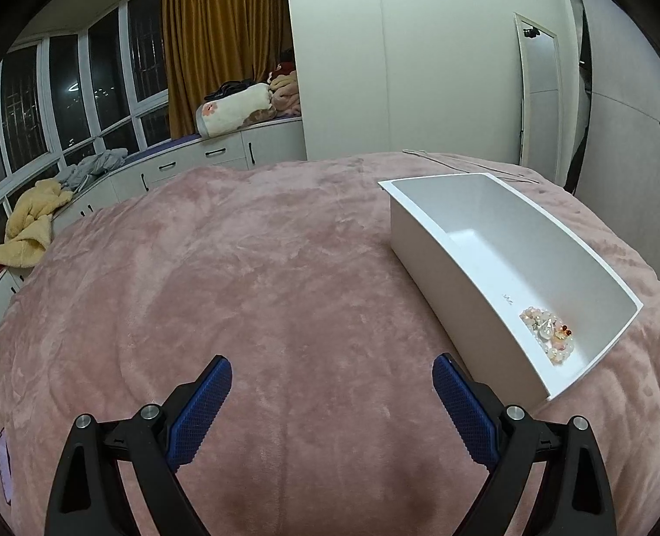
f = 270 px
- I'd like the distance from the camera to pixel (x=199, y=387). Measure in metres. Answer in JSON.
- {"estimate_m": 0.079}
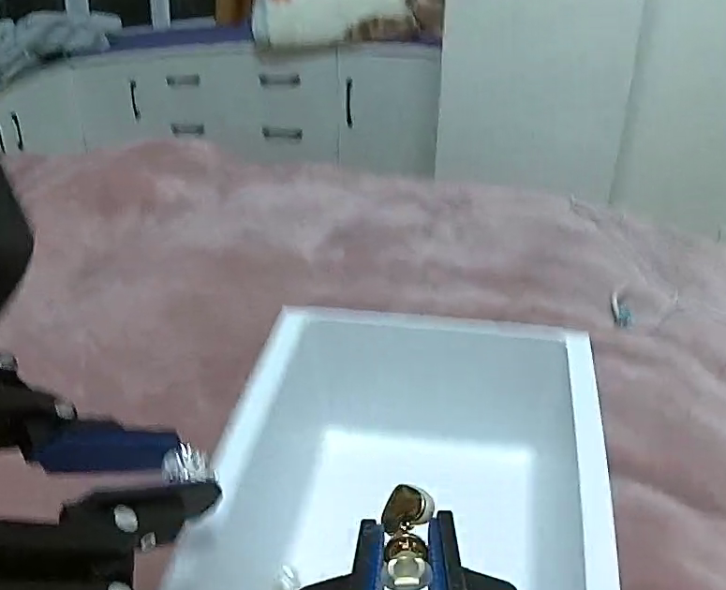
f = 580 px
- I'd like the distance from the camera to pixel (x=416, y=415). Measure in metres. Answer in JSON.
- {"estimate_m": 0.375}
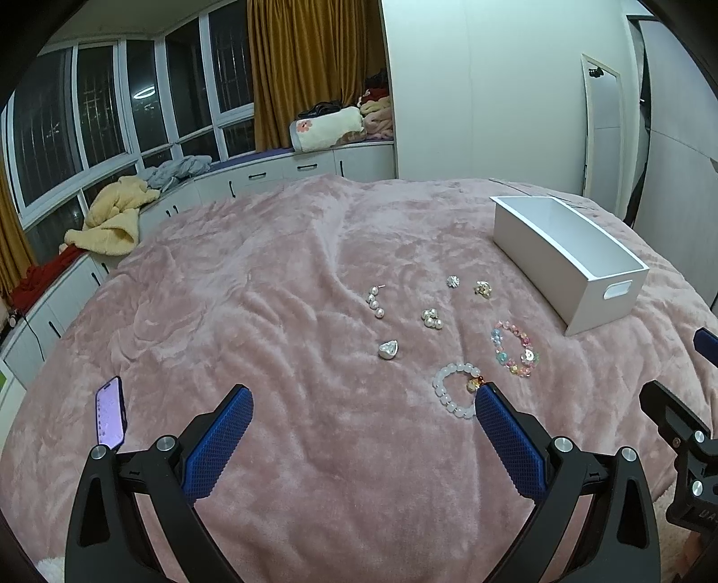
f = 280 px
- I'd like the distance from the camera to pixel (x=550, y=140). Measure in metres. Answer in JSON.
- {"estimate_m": 1.072}
